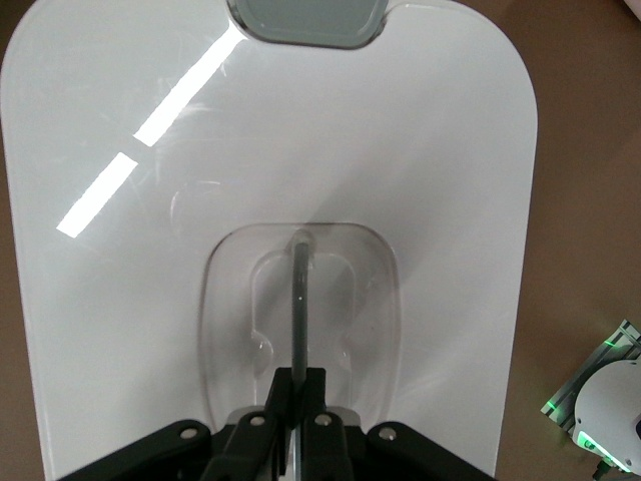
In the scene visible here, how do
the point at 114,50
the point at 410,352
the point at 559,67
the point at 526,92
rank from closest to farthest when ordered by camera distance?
1. the point at 114,50
2. the point at 526,92
3. the point at 410,352
4. the point at 559,67

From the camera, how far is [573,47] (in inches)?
18.81

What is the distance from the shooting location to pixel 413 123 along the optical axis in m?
0.177

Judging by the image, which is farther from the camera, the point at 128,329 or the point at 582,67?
the point at 582,67

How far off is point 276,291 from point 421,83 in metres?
0.117

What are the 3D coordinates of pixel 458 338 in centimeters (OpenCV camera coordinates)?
(7.0, 4.9, 20.1)

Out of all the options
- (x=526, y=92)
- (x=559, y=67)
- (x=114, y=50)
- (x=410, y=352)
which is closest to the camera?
(x=114, y=50)

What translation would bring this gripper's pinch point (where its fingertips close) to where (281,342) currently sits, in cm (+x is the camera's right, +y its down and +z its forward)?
(-1.1, -1.3, 3.0)

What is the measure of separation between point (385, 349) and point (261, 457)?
11.7cm

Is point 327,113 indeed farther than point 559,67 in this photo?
No

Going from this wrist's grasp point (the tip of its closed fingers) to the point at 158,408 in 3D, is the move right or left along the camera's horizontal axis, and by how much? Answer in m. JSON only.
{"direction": "left", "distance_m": 0.069}

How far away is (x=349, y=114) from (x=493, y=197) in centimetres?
7.9

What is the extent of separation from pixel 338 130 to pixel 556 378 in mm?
617

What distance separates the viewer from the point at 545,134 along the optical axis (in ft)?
1.631

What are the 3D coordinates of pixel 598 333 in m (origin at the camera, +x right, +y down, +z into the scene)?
(0.427, 0.137, 0.598)

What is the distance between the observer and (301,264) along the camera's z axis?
17.4 cm

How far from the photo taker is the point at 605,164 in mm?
525

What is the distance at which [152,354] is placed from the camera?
184 millimetres

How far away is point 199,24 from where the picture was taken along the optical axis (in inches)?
6.12

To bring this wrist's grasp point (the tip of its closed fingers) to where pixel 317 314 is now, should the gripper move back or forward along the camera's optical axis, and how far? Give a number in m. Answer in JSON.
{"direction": "forward", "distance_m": 0.035}

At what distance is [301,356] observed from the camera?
0.509ft

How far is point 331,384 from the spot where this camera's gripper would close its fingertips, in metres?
0.044

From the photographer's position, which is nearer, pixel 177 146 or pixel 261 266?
pixel 177 146

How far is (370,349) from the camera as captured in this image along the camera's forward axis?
20.4cm

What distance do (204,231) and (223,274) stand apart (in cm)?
2.2

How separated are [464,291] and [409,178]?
0.211 ft

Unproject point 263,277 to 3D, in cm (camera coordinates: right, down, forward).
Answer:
(-2.9, 1.6, 19.0)
